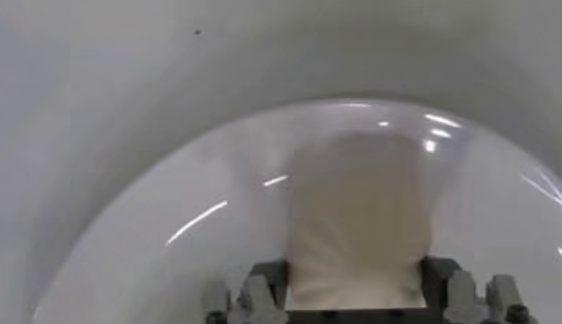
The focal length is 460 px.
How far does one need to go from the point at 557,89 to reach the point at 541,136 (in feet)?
0.093

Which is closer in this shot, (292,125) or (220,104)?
(292,125)

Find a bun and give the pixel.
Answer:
[356, 240]

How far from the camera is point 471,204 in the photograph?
230 millimetres

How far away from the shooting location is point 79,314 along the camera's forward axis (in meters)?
0.230

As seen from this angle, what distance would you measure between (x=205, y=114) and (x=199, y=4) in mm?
57

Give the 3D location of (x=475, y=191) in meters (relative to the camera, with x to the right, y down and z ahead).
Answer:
(0.101, 0.015, 0.228)

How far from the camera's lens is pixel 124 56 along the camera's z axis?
0.818 ft

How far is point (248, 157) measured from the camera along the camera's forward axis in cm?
22.8

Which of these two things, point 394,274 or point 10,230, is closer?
point 394,274

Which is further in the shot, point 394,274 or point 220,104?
point 220,104

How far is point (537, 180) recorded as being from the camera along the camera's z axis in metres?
0.220

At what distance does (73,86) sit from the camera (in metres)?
0.250

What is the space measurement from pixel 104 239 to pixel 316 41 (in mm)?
143

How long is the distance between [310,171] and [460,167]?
0.252ft

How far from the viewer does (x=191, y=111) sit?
248 mm

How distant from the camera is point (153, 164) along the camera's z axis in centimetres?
22.5

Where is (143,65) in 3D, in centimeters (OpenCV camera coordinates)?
(-6.9, -5.0, 24.9)
